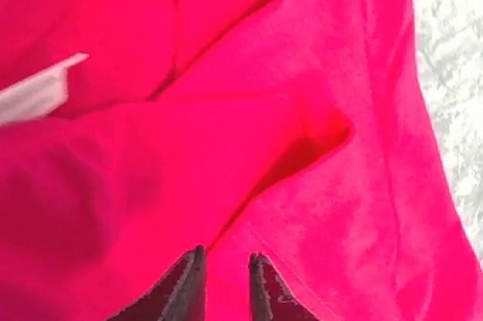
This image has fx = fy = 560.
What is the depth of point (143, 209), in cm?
17.7
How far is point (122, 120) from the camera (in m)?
0.168
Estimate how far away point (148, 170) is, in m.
0.176
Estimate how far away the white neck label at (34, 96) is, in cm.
15.0
